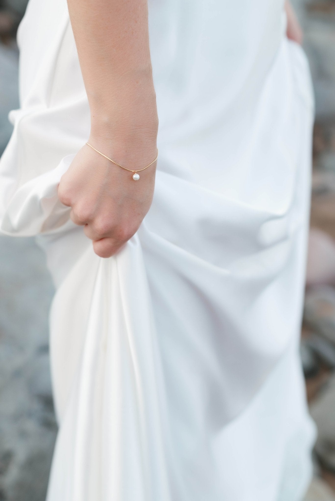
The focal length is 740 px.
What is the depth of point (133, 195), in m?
0.60
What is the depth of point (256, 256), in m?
0.77
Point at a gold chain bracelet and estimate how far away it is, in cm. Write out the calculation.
Pixel: (130, 170)
Endpoints: (86, 143), (144, 170)
Size in the image = sqrt((144 - 86)**2 + (170 - 143)**2) = 64 px
True size ~ 5.2 cm
Depth = focal length * true size / size in the image = 740 * 5.2 / 64 = 60.1 cm
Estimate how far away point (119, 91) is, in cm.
57.6
